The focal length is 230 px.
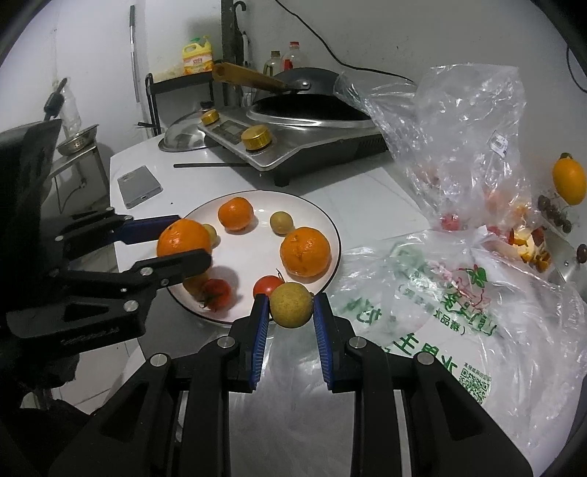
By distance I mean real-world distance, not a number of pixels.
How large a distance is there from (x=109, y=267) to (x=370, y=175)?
141.1 centimetres

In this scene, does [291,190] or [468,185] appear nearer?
[468,185]

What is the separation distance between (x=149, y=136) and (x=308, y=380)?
152.3cm

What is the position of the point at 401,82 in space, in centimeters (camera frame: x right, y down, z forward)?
(24.3, -34.3, 35.9)

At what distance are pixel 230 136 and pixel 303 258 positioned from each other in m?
0.272

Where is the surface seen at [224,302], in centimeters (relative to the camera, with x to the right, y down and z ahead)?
(-5.5, 5.2, 18.0)

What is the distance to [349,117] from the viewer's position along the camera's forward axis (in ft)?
1.146

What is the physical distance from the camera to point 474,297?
6.66 inches

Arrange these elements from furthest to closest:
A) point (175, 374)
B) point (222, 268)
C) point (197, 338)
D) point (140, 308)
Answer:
1. point (222, 268)
2. point (197, 338)
3. point (140, 308)
4. point (175, 374)

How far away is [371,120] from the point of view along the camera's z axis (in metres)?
0.344

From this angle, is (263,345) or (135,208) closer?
(263,345)

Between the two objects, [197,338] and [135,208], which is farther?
[135,208]

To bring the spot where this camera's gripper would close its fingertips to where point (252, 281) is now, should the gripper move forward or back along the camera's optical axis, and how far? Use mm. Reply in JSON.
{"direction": "forward", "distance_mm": 80}

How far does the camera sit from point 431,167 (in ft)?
0.913

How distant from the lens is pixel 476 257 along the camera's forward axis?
0.568 feet

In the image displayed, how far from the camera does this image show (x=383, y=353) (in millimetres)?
70

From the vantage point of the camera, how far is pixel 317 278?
199 millimetres

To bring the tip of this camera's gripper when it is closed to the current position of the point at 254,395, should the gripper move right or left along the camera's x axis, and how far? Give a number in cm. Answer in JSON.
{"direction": "left", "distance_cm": 2.7}

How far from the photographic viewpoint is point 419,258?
0.684ft

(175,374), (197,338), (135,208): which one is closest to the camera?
(175,374)

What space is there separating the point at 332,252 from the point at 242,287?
89 mm

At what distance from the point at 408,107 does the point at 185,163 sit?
1.561 feet

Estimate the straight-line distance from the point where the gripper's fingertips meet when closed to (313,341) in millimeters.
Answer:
65

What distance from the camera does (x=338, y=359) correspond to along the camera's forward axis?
0.073 metres

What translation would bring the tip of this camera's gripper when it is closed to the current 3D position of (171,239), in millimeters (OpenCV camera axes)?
(-85, -37, 16)

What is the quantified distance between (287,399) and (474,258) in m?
0.218

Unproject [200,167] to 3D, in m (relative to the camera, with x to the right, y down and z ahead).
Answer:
(-0.179, -0.144, 0.410)
